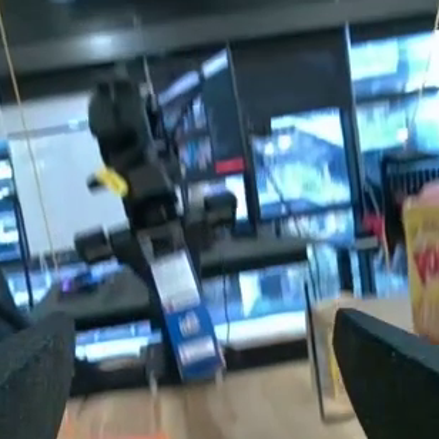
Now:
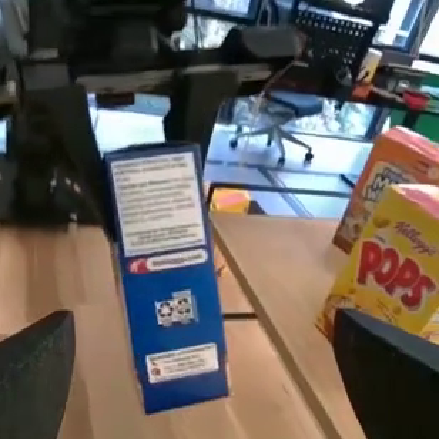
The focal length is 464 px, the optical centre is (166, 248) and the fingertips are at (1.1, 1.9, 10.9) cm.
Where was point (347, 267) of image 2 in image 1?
[412, 280]
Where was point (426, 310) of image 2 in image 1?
out of view
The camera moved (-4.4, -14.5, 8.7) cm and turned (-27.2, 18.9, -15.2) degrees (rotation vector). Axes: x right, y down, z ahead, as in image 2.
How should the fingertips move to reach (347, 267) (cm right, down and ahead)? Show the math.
In image 1: (412, 280)
Lens distortion: small
Corrected for the turn = (412, 280) rotated by (27.2, -18.9, 15.2) degrees = (260, 101)
Disparity in y = 101 - 267 = -166 px
Pixels from centre = 101 - 248 = -147 px
Depth = (focal length · move down - pixels from centre · move ahead) / disparity = (464 · (-14.5) - (-147) · 8.7) / (-166) = (-6728 - (-1278.9)) / (-166) = -5449.1 / (-166) = 32.8 cm
Right of the camera = (x - centre x) · depth / focal length = (347 - 166) · 32.8 / 464 = 12.8 cm
Down from the camera = (y - centre y) · depth / focal length = (267 - 248) · 32.8 / 464 = 1.3 cm
From the fingertips = (right, down, depth) - fingertips = (12.8, 1.3, 32.8) - (1.1, 1.9, 10.9) = (11.7, -0.6, 21.9) cm
Between the fingers? no
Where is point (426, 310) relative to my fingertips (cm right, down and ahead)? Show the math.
In image 1: out of view, so can't triangulate
Depth ≈ 27.3 cm
Right of the camera ≈ 15.5 cm
Down from the camera ≈ 3.7 cm
From the fingertips = (right, down, depth) - fingertips = (15.5, 3.7, 27.3) - (1.1, 1.9, 10.9) = (14.4, 1.8, 16.4) cm
Between the fingers? no
